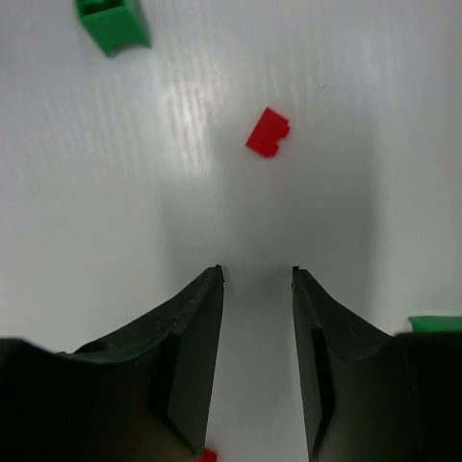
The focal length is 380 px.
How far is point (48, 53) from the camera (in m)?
0.129
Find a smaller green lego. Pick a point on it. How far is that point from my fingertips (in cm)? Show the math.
Where the fingertips would meet: at (256, 278), depth ≈ 14.9 cm
Smaller green lego: at (114, 23), depth ≈ 11.6 cm
Ahead = object depth − fingertip depth = 11.6 − 14.9 = -3.3 cm
Right of the fingertips ≈ -4.3 cm
Down from the fingertips ≈ -8.3 cm
Total distance = √(ahead² + right² + down²) = √((-3.3)² + (-4.3)² + (-8.3)²) = 9.9 cm
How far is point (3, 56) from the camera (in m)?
0.128
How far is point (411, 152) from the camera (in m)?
0.147
